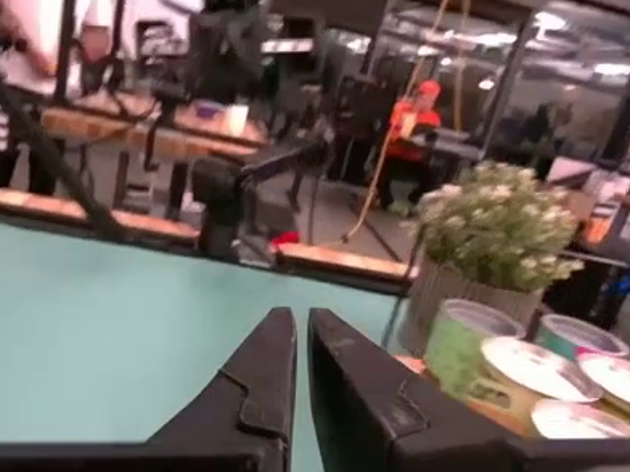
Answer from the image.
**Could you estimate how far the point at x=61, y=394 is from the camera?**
Around 386 mm

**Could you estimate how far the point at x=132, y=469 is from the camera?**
Around 33 mm

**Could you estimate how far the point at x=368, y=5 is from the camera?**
Around 4276 mm

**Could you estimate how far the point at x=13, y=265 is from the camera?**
Around 561 mm

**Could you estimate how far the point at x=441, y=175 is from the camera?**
Around 4299 mm

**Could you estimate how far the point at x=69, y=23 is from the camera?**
Around 1517 mm

